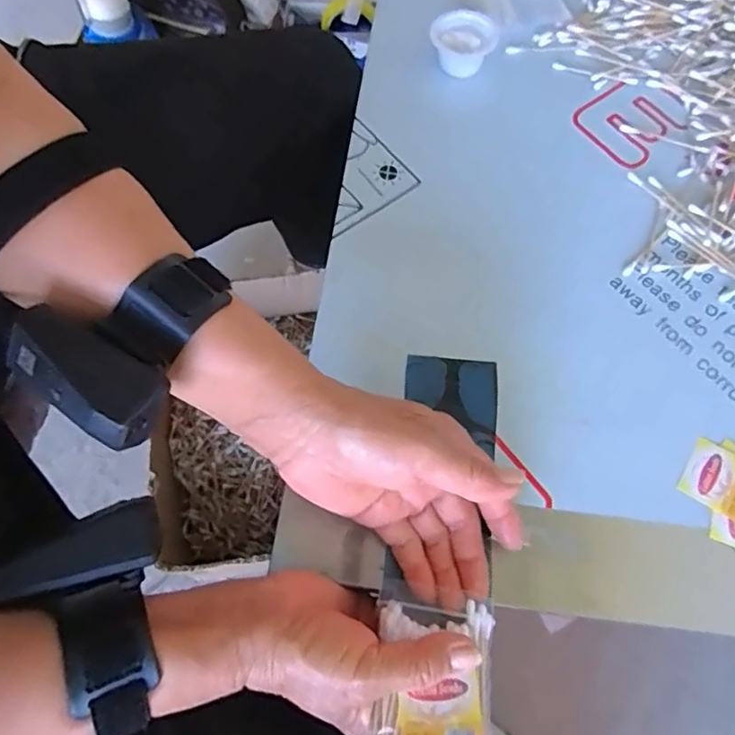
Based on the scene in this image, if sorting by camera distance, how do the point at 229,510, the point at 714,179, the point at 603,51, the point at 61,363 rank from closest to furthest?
1. the point at 61,363
2. the point at 714,179
3. the point at 603,51
4. the point at 229,510

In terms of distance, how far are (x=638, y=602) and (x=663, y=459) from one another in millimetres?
87

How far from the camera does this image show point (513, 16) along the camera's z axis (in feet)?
1.612

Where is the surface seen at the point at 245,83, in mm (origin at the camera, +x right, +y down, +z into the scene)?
(-114, -266, 540)

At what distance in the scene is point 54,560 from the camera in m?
0.280

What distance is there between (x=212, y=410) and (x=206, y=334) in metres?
0.040

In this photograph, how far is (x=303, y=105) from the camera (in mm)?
539

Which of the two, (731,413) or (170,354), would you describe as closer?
(170,354)

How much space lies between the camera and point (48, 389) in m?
0.247

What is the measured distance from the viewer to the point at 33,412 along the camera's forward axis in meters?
0.412

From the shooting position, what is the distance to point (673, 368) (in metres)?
0.381

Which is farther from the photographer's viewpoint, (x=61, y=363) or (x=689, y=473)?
(x=689, y=473)

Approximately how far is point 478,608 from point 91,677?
18.4 centimetres

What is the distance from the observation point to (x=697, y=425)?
365mm

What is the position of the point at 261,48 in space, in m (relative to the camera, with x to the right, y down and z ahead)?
(-0.094, -0.284, 0.510)

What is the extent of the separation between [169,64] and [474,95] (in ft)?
0.947

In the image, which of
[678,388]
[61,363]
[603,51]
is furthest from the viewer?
[603,51]

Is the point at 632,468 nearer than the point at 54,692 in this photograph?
No

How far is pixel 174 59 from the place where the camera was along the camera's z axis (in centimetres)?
53.7

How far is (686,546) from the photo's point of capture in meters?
0.338

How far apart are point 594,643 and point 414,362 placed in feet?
1.703

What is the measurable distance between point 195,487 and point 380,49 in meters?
0.534

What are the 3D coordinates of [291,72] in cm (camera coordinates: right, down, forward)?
(-6.9, -26.7, 51.8)
